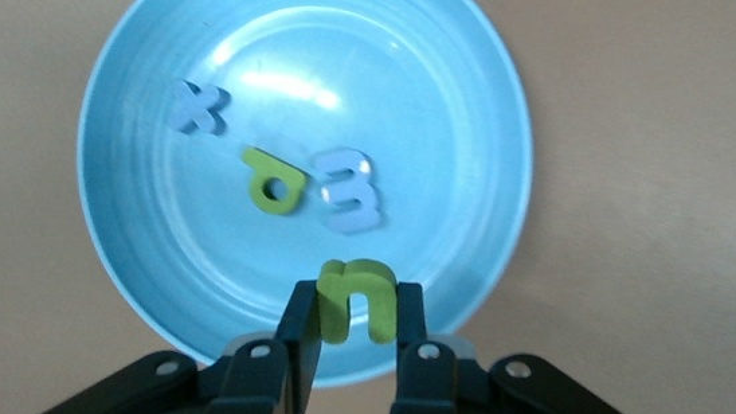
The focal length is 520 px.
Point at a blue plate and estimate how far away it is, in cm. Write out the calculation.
Pixel: (399, 34)
Opposite edges: (77, 164), (528, 110)
Size in pixels = √((528 - 77)² + (164 - 110)²) = 454 px
Real size ≈ 19.6 cm
Depth = focal length × real size / size in pixels = 520 × 19.6 / 454 = 22.4 cm
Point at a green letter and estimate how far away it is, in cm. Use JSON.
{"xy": [273, 183], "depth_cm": 24.3}
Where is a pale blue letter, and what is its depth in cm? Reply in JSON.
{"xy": [347, 191], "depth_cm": 23.7}
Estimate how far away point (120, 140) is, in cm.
24.0
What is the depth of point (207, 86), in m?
0.243
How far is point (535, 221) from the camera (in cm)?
24.0
